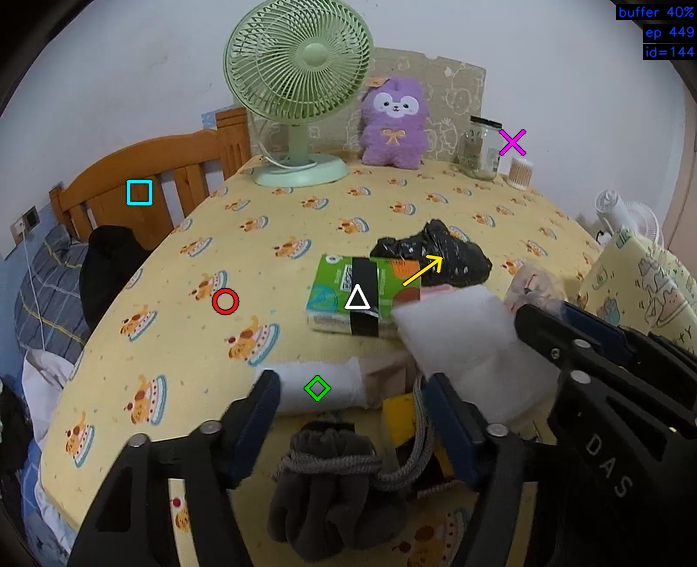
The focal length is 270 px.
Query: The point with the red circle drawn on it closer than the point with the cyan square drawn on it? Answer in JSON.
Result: {"result": true}
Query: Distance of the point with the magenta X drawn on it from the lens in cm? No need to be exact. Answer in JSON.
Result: {"result_cm": 50}
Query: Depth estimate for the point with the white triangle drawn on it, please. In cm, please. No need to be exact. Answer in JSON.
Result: {"result_cm": 17}
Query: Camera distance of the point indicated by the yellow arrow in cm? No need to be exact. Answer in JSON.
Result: {"result_cm": 20}
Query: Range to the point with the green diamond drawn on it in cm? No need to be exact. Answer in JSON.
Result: {"result_cm": 13}
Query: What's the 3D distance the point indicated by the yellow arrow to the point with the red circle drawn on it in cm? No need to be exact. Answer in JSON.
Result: {"result_cm": 17}
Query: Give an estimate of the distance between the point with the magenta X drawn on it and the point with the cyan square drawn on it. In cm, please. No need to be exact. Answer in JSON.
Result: {"result_cm": 104}
